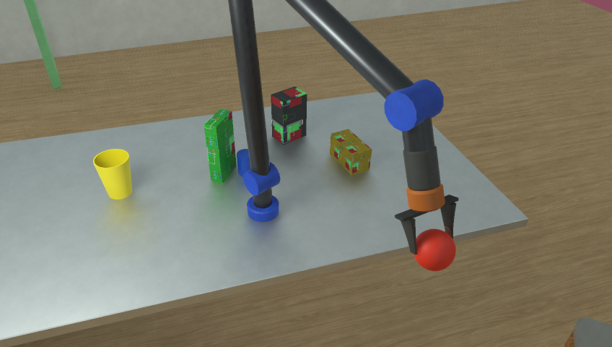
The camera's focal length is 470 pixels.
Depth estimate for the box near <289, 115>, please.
1.47 m
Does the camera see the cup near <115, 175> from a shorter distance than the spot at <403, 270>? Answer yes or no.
yes
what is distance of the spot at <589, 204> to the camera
2.47 m
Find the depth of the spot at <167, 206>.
1.27 m
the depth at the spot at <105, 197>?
1.30 m
